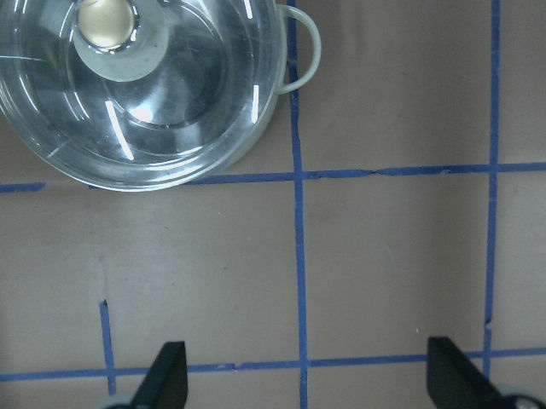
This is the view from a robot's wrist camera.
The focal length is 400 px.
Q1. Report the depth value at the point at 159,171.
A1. roughly 13.5in

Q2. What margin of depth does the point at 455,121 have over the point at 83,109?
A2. roughly 3.6in

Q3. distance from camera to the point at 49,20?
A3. roughly 14.0in

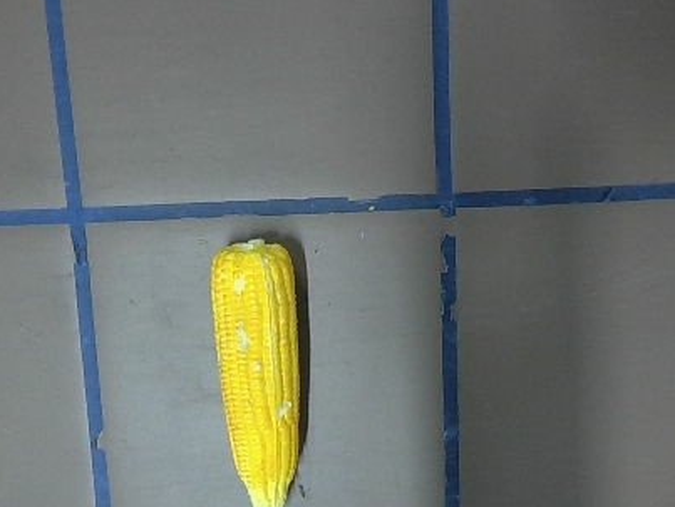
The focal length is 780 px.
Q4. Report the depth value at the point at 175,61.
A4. roughly 19.4in

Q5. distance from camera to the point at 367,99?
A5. roughly 19.3in

